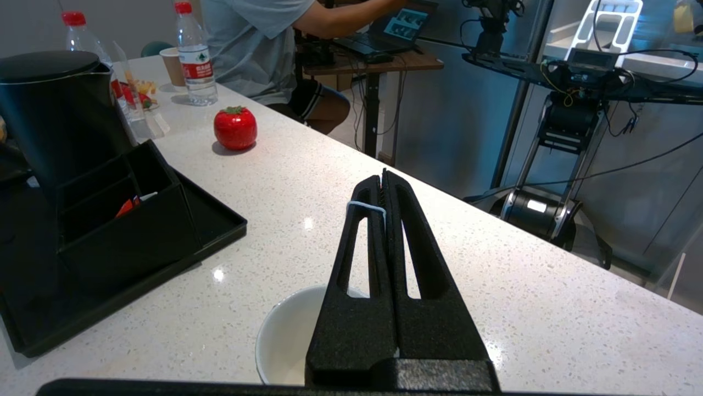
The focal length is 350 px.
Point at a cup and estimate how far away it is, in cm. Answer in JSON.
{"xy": [169, 54], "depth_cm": 87.1}
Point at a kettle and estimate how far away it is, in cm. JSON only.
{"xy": [59, 108], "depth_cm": 42.0}
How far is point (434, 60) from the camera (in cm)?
129.6
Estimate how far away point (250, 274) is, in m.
0.407
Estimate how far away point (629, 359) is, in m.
0.316
